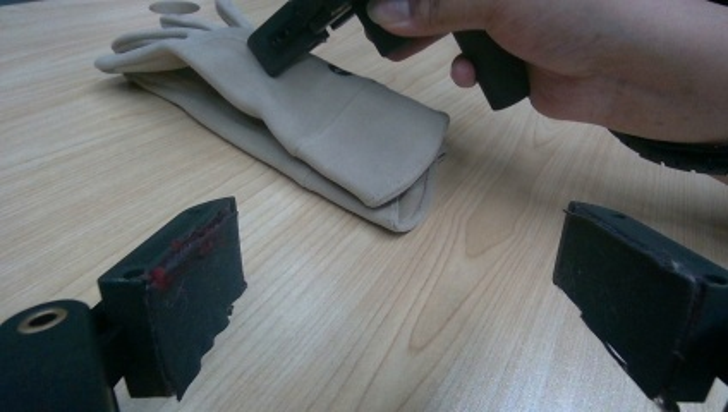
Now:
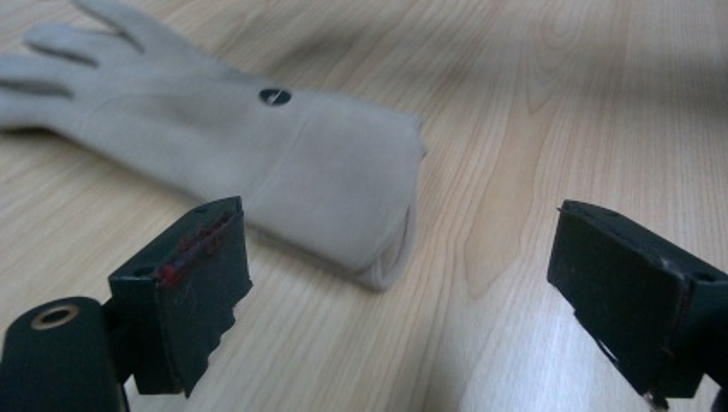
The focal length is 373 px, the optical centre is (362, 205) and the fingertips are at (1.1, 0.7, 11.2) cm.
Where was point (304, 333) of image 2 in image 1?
[329, 253]
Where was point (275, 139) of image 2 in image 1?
[332, 98]
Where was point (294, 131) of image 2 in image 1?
[348, 95]
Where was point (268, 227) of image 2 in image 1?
[314, 161]
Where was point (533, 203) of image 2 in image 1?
[528, 205]
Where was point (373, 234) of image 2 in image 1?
[393, 180]
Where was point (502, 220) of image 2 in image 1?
[501, 211]
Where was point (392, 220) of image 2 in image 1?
[410, 174]
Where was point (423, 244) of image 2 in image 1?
[433, 214]
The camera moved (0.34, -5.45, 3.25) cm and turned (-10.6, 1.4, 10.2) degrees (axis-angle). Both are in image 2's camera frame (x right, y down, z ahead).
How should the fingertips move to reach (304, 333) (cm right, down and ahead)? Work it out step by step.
Same point in image 1: (329, 253)
Lens distortion: small
Corrected for the turn = (329, 253) rotated by (10.6, -1.4, -10.2) degrees = (323, 190)
Shift in y = 190 - 333 = -143 px
Pixels from centre = 190 - 205 = -15 px
Depth = (focal length * move down - pixels from centre * move ahead) / shift = (373 * (-5.45) - (-15) * 3.25) / (-143) = (-2032.85 - (-48.75)) / (-143) = -1984.1 / (-143) = 13.9 cm
Right of the camera = (x - centre x) * depth / focal length = (304 - 362) * 13.9 / 373 = -2.2 cm
Down from the camera = (y - centre y) * depth / focal length = (333 - 205) * 13.9 / 373 = 4.8 cm
Offset = (right, down, depth) - fingertips = (-2.2, 4.8, 13.9) - (1.1, 0.7, 11.2) = (-3.3, 4.1, 2.7) cm
Is that point where the fingertips would close? no
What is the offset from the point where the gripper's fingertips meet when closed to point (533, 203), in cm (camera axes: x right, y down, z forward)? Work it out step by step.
Same point in image 1: (528, 205)
Lens distortion: small
Corrected for the turn = (528, 205) rotated by (10.6, -1.4, -10.2) degrees = (512, 107)
Shift in y = 107 - 203 = -96 px
Pixels from centre = 107 - 205 = -98 px
Depth = (focal length * move down - pixels from centre * move ahead) / shift = (373 * (-5.45) - (-98) * 3.25) / (-96) = (-2032.85 - (-318.5)) / (-96) = -1714.35 / (-96) = 17.9 cm
Right of the camera = (x - centre x) * depth / focal length = (533 - 362) * 17.9 / 373 = 8.2 cm
Down from the camera = (y - centre y) * depth / focal length = (203 - 205) * 17.9 / 373 = -0.1 cm
Offset = (right, down, depth) - fingertips = (8.2, -0.1, 17.9) - (1.1, 0.7, 11.2) = (7.1, -0.8, 6.7) cm
Is that point where the fingertips would close? no
